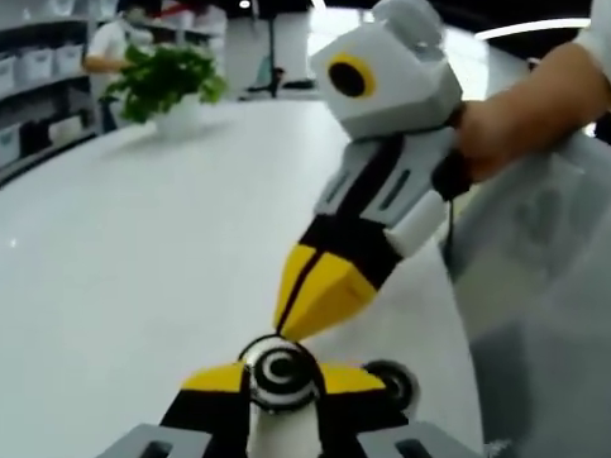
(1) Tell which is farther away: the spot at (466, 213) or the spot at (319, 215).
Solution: the spot at (466, 213)
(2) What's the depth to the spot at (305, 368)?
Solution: roughly 12.1cm
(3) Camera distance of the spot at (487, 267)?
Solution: roughly 22.1cm
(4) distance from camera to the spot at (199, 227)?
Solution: roughly 28.5cm
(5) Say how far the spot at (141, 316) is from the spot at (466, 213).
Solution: roughly 33.0cm
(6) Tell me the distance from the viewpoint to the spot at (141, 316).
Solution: roughly 17.1cm
